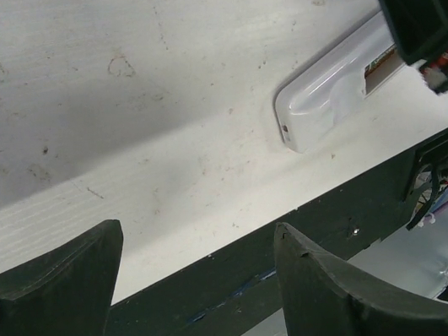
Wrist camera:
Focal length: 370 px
How far back from the lens is the white remote control located at (322, 97)? Measure in cm. Round it.
Answer: 22 centimetres
I'm trying to figure out if the spot at (313, 47) or the spot at (322, 165) is closer to the camera. Which?
Answer: The spot at (313, 47)
Could you estimate how far the spot at (114, 174) is from the camera? Measure in cm. Round it.
Answer: 18 centimetres
Is the spot at (252, 83) farther from the camera than the spot at (11, 95), or is it the other way around?
Answer: The spot at (252, 83)
please estimate depth for the spot at (383, 190)
Measure in cm. Round it.
Answer: 39 centimetres
